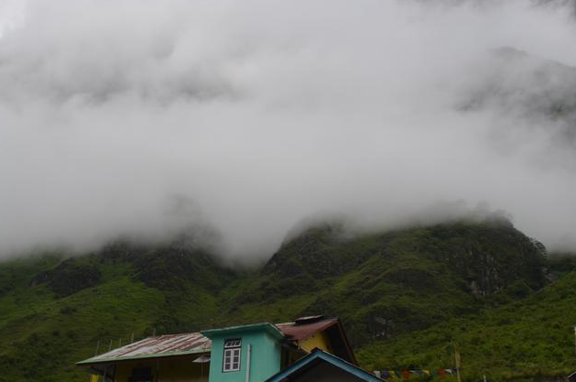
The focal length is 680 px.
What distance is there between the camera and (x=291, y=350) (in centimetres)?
3660

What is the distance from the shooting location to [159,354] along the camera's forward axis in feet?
127

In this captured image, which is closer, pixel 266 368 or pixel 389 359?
pixel 266 368

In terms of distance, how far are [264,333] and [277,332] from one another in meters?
0.86

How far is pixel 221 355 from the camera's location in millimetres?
35365

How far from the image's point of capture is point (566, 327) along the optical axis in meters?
64.6

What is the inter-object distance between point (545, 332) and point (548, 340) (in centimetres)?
315

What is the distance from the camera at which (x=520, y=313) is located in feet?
261

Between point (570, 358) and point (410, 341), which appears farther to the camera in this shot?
point (410, 341)

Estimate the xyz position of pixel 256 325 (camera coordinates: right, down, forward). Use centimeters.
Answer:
(-158, 678, 3448)

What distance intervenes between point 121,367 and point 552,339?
39668mm

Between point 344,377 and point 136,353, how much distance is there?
66.8ft

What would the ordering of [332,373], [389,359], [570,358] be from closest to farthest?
[332,373] < [570,358] < [389,359]

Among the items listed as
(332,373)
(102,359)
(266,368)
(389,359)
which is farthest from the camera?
(389,359)

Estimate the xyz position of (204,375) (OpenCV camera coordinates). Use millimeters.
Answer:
(-4696, 10329, 38452)

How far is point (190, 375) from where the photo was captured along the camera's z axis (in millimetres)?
38810

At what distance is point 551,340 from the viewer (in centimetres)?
6153

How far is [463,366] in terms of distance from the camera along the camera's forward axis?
56568mm

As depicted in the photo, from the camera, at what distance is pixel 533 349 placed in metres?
58.9

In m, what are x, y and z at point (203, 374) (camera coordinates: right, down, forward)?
(-4.75, 10.28, 38.45)

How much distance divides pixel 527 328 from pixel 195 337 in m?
39.7

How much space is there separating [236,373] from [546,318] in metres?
47.6

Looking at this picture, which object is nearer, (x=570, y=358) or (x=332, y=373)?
(x=332, y=373)
